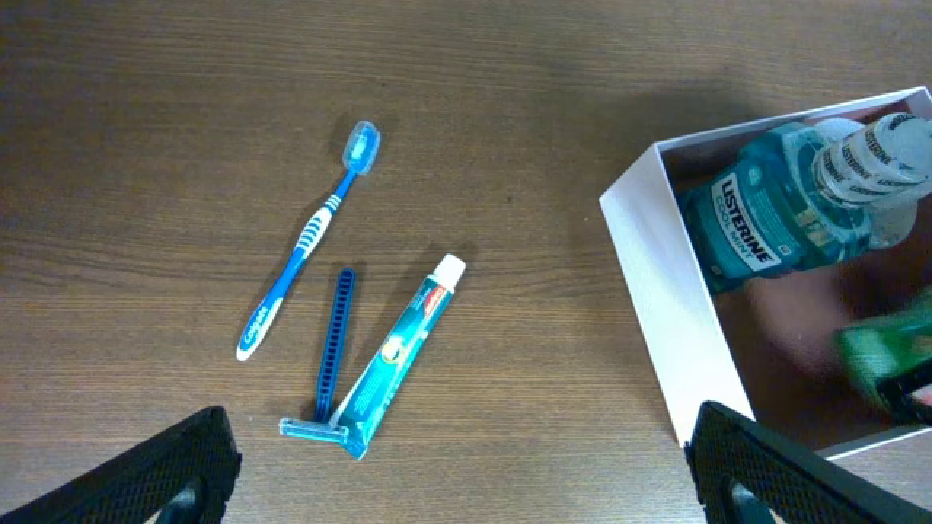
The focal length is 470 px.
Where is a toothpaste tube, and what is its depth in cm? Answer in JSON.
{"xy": [354, 422], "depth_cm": 30.3}
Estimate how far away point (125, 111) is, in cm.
35.5
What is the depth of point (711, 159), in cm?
32.2
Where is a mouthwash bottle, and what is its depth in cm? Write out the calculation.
Location: (810, 204)
Opposite edges: (795, 122), (830, 263)
Apparent size = sqrt((830 - 795)**2 + (263 - 122)**2) = 145 px
Physical size ~ 7.4 cm
Depth = focal length * physical size / apparent size = 470 * 7.4 / 145 = 24.0 cm
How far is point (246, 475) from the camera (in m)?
0.303
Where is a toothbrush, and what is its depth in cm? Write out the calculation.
Location: (360, 150)
Opposite edges: (246, 359), (374, 126)
Apparent size = sqrt((374 - 246)**2 + (359 - 126)**2) = 266 px
Physical size ~ 18.3 cm
Depth = focal length * physical size / apparent size = 470 * 18.3 / 266 = 32.3 cm
